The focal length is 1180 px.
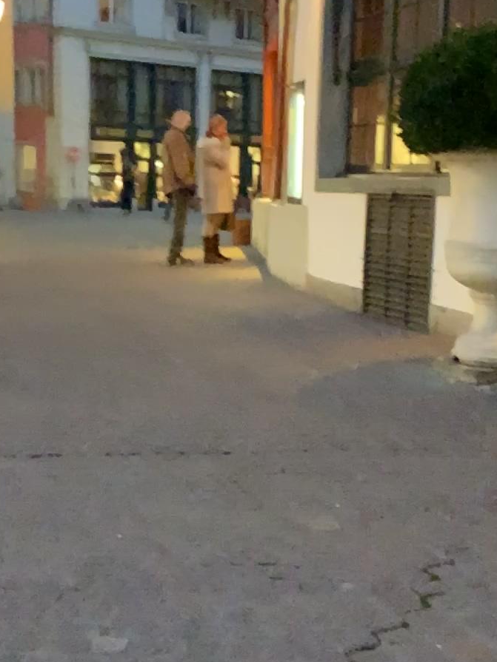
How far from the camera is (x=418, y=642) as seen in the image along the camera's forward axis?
2.95m

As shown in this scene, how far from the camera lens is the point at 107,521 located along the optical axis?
13.1 feet

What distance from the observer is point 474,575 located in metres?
3.37

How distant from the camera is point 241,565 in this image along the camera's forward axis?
3541mm

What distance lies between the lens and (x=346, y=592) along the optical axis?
329 centimetres

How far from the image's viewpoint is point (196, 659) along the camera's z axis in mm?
2916
